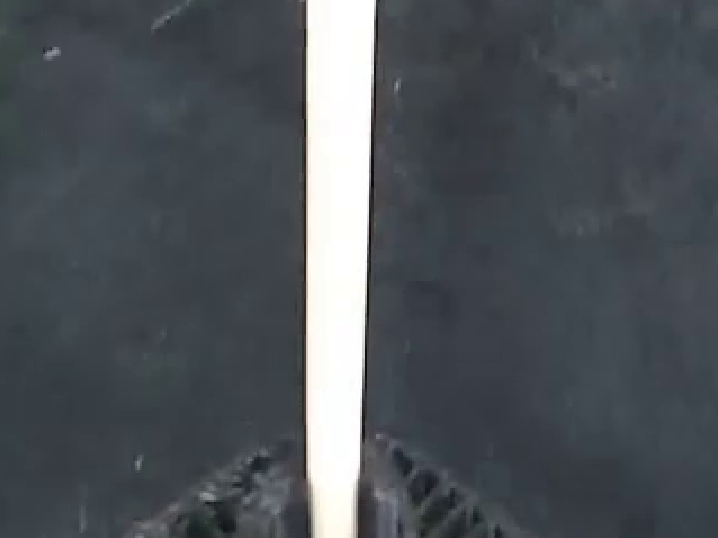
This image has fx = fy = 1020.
1. the depth at pixel [320, 237]?
13.4 cm.
2. Estimate the distance between the camera and pixel [201, 176].
13.6 cm.
3. How far is pixel [133, 259] from me, looking through this camera?
13.9 cm.
4. How far away does pixel [201, 12] sit from the point where this was shot?
13.1 cm.
5. Depth estimate for pixel [334, 266], please.
13.5 cm.
6. Give an estimate of the distance between pixel [201, 176] and pixel [295, 424].
3.7 cm.
7. depth of pixel [295, 424]
14.3 cm.
